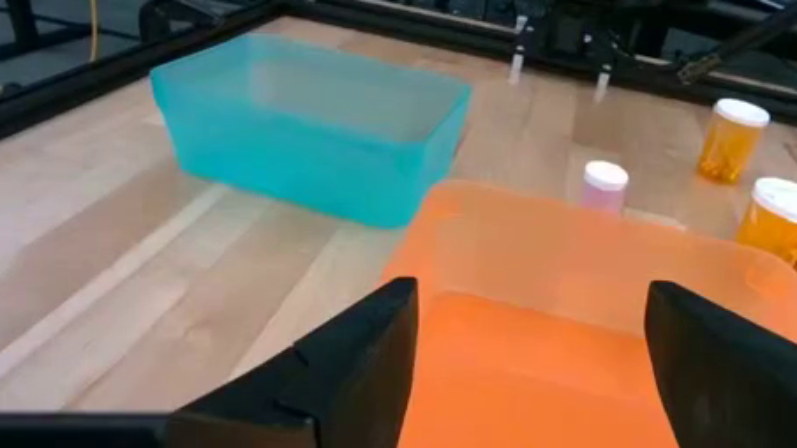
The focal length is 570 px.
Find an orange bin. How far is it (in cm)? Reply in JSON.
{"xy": [535, 408], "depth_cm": 20.7}
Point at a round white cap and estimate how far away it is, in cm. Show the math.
Position in the image: (743, 113)
Endpoints: (715, 102), (766, 122)
Apparent size = √((766 - 715)² + (122 - 102)²) = 55 px
True size ≈ 4.6 cm
Distance = focal length · true size / apparent size = 570 · 4.6 / 55 = 47.7 cm
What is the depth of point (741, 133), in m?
0.493
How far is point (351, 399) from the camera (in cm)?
6.7
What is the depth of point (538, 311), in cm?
33.0
